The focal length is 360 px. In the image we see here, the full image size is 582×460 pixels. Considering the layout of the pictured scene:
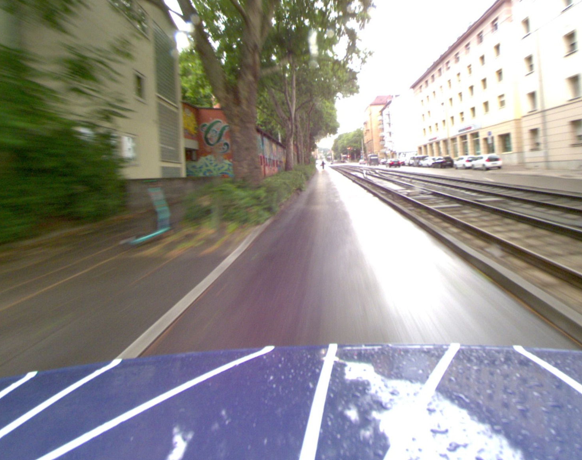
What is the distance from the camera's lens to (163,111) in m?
18.4

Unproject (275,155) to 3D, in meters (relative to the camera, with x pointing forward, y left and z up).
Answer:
(44.41, 2.07, 9.06)

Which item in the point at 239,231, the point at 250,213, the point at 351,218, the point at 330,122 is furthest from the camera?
the point at 330,122

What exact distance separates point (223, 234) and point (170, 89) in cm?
1457

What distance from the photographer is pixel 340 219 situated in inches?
401

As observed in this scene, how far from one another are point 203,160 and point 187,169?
1.23m

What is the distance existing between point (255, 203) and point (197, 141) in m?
16.8

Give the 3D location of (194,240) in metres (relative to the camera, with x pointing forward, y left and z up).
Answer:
(7.89, 1.98, -0.19)

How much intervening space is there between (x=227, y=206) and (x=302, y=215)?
122 inches

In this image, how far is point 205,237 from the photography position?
800 cm

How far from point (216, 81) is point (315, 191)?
1103 cm

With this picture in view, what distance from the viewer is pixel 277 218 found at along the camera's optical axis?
1071 cm

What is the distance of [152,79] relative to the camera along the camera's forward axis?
1670cm

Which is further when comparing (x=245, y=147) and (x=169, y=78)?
(x=169, y=78)

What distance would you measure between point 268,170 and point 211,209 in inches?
1221

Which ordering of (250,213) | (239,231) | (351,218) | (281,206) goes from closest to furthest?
(239,231)
(250,213)
(351,218)
(281,206)

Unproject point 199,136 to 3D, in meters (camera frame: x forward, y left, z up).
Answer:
(25.05, 6.35, 6.40)

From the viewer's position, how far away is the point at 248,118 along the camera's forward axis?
10295mm

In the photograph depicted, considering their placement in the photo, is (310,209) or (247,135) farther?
(310,209)

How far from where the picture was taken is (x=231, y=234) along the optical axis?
794 cm

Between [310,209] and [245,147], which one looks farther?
[310,209]

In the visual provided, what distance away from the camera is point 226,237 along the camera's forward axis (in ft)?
26.0

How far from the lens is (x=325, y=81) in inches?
1323
